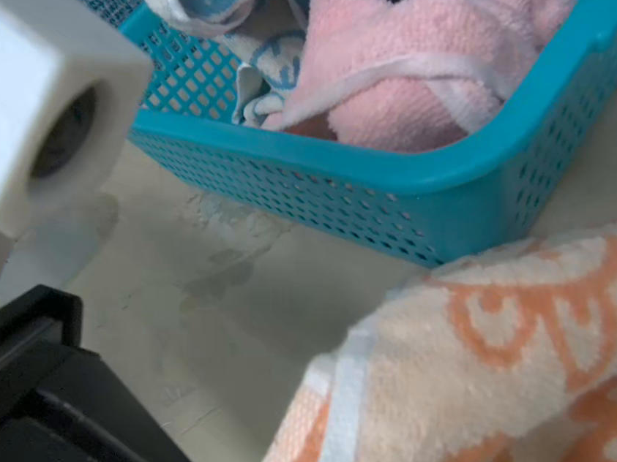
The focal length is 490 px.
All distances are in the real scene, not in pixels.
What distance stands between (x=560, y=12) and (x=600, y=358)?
191 mm

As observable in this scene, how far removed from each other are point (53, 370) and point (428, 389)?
0.282 ft

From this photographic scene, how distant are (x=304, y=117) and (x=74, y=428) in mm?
131

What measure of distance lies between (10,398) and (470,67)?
0.504 ft

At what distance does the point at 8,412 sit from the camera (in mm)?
98

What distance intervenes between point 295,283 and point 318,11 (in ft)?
0.465

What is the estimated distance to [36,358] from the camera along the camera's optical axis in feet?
0.377

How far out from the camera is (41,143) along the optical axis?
3.26 inches

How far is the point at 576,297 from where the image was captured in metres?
0.115

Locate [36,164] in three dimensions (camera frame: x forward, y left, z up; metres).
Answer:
(0.081, 0.044, 0.010)

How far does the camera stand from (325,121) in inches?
7.68

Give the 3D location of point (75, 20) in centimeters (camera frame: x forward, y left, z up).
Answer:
(8.3, 3.7, 3.1)

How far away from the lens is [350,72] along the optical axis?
17.8 cm

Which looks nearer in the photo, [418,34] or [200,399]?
[418,34]

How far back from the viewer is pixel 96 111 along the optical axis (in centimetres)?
8.7

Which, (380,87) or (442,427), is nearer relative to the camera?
(442,427)

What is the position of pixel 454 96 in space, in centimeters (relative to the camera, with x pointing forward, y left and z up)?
(16.8, -4.7, 3.9)

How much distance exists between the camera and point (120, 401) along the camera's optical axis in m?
0.115

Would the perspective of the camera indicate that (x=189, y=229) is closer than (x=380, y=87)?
No

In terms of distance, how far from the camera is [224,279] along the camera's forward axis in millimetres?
326

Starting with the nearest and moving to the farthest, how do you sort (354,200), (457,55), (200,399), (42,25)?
(42,25) → (457,55) → (354,200) → (200,399)

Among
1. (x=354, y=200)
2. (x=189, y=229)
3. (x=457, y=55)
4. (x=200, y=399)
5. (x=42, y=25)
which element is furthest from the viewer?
(x=189, y=229)
